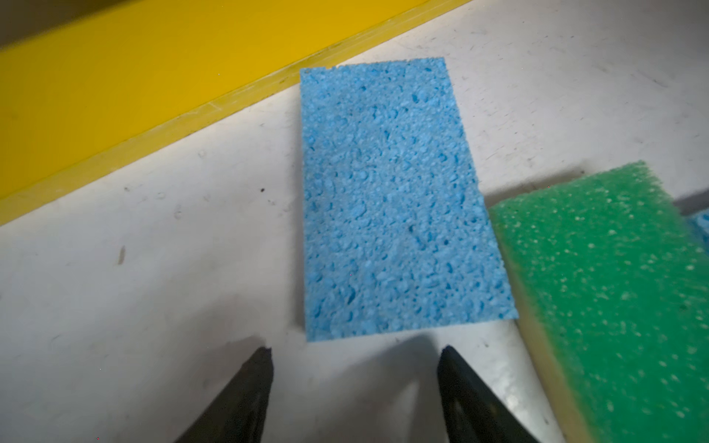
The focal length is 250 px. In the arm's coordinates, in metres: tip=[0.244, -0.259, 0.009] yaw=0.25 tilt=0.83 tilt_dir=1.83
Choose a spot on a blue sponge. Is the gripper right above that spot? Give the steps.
Blue sponge: pixel (404, 266)
Spot straight below the gripper: (351, 357)
Gap right in the picture ≈ 0.020 m
Gap up in the picture ≈ 0.031 m
Picture right, in the arm's axes = (cos(yaw), sin(yaw)) = (cos(0.25), sin(0.25)) = (0.969, 0.247)
Picture up, in the arm's axes = (-sin(yaw), cos(yaw)) = (-0.247, 0.969)
Move = gap right × picture right + gap up × picture up = 0.020 × (0.969, 0.247) + 0.031 × (-0.247, 0.969) = (0.012, 0.035) m
New position = tip + move = (0.244, -0.259) + (0.012, 0.035) = (0.256, -0.224) m
Distance to move = √(0.012² + 0.035²) = 0.037 m
Lined up (within 0.02 m)? 0.037 ≥ 0.02, so no
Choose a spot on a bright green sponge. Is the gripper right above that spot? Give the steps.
Bright green sponge: pixel (606, 262)
Spot straight below the gripper: (351, 357)
Gap right in the picture ≈ 0.092 m
Gap up in the picture ≈ 0.030 m
Picture right, in the arm's axes = (cos(yaw), sin(yaw)) = (cos(0.25), sin(0.25)) = (0.969, 0.247)
Picture up, in the arm's axes = (-sin(yaw), cos(yaw)) = (-0.247, 0.969)
Move = gap right × picture right + gap up × picture up = 0.092 × (0.969, 0.247) + 0.030 × (-0.247, 0.969) = (0.082, 0.052) m
New position = tip + move = (0.244, -0.259) + (0.082, 0.052) = (0.326, -0.207) m
Distance to move = √(0.082² + 0.052²) = 0.097 m
Lined up (within 0.02 m)? 0.097 ≥ 0.02, so no
